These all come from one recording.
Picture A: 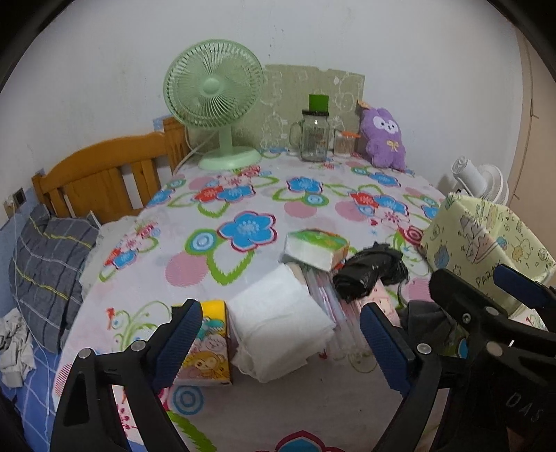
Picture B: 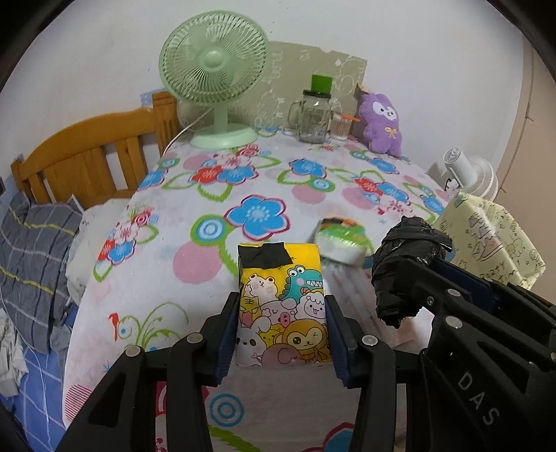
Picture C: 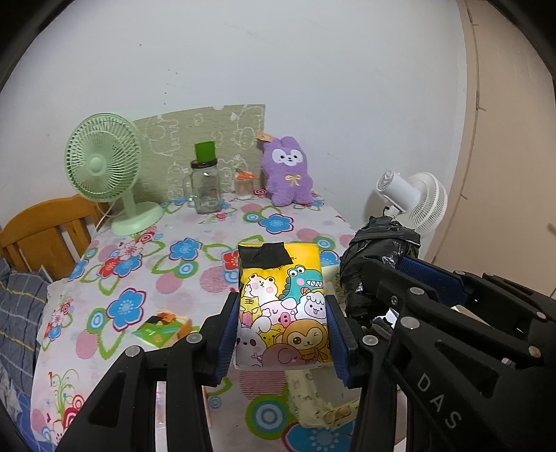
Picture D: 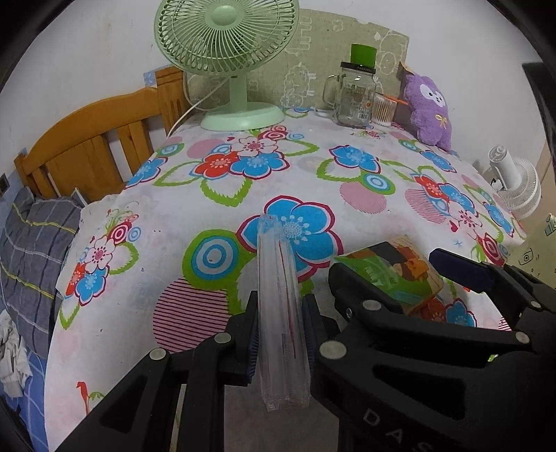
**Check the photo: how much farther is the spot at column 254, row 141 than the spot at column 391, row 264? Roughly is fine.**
Approx. 18 centimetres.

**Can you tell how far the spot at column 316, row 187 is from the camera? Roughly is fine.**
Approx. 22 centimetres.

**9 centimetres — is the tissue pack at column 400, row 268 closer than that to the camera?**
No.

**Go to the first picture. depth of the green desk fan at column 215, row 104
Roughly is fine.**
Approx. 35 centimetres.

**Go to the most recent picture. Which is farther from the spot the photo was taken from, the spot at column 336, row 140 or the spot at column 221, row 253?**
The spot at column 336, row 140.

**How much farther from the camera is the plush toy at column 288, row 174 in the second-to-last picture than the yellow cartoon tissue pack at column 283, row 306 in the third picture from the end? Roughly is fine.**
46 centimetres.

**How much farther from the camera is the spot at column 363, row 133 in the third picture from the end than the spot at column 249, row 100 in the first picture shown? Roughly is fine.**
18 centimetres.

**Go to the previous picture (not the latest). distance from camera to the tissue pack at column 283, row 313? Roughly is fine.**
Approx. 10 centimetres.

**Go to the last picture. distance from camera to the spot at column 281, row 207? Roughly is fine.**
Approx. 20 centimetres.

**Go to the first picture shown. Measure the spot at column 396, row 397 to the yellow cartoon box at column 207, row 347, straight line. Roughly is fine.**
Approx. 16 centimetres.

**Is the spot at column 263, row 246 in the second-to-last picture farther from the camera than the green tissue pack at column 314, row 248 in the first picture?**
No.

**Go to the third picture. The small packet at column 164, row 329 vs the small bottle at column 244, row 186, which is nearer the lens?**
The small packet.

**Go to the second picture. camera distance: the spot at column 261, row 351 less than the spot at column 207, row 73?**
Yes.

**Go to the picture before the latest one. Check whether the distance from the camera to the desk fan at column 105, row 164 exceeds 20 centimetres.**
Yes.

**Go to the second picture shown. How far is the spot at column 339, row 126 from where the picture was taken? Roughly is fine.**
Approx. 54 centimetres.

